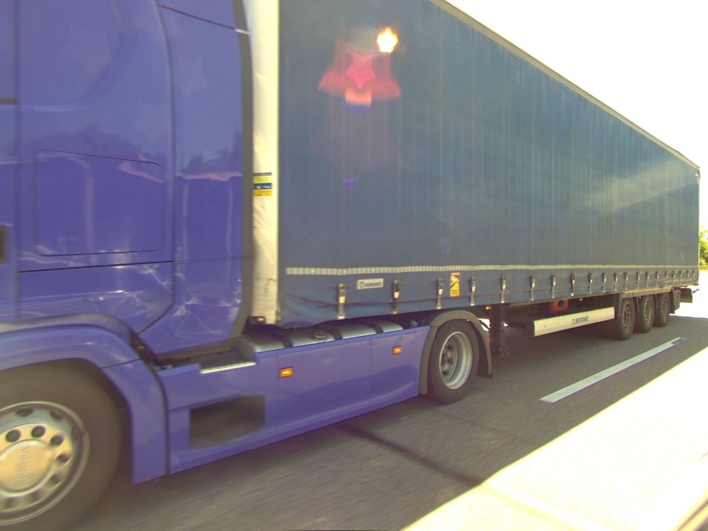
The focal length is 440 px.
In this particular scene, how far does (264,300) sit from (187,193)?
0.87m

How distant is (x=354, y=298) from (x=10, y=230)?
2.32 m

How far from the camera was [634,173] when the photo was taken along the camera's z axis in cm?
844

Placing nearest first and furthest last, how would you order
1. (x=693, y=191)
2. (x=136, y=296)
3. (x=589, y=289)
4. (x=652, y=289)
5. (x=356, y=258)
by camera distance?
1. (x=136, y=296)
2. (x=356, y=258)
3. (x=589, y=289)
4. (x=652, y=289)
5. (x=693, y=191)

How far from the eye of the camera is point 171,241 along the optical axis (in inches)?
105

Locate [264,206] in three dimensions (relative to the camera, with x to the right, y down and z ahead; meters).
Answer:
(-0.64, -0.40, 3.11)

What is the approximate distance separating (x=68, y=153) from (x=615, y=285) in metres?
8.26

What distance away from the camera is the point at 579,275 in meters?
6.70

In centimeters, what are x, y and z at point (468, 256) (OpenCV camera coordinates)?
(121, -9, 472)

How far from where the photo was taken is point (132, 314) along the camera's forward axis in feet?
8.20

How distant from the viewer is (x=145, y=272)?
2563mm

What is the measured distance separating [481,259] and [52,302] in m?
4.01

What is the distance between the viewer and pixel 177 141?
8.76 feet

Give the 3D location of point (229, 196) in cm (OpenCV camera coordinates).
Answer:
(-84, -45, 292)

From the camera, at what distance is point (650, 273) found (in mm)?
9124

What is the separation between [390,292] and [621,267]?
5.86 meters

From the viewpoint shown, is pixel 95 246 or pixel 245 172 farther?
pixel 245 172

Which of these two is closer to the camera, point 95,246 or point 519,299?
point 95,246

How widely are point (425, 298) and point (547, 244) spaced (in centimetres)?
264

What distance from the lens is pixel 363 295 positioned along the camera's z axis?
146 inches

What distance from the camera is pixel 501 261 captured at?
520cm

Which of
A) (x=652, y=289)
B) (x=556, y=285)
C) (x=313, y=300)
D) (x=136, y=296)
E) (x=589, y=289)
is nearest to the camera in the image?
(x=136, y=296)

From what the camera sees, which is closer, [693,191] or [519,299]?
[519,299]
